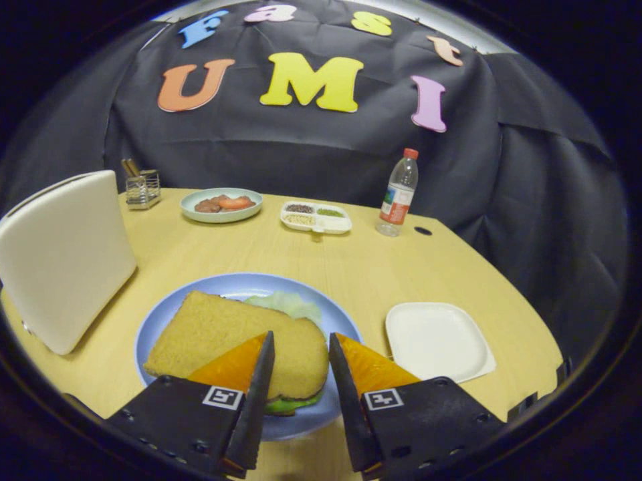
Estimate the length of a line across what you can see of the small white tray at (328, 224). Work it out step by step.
True size ~ 16.7 cm
Edge pixels: (280, 213), (351, 222)
Size in the image = sqrt((351 - 280)**2 + (222 - 213)**2) = 72 px
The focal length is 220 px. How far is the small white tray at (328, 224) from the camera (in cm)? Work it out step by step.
Distance = focal length * true size / size in the image = 220 * 16.7 / 72 = 51.0 cm
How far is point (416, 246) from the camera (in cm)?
47.2
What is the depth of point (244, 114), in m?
0.621
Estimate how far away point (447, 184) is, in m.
0.761
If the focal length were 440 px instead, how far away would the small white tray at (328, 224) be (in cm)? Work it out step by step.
Distance = focal length * true size / size in the image = 440 * 16.7 / 72 = 102.1 cm
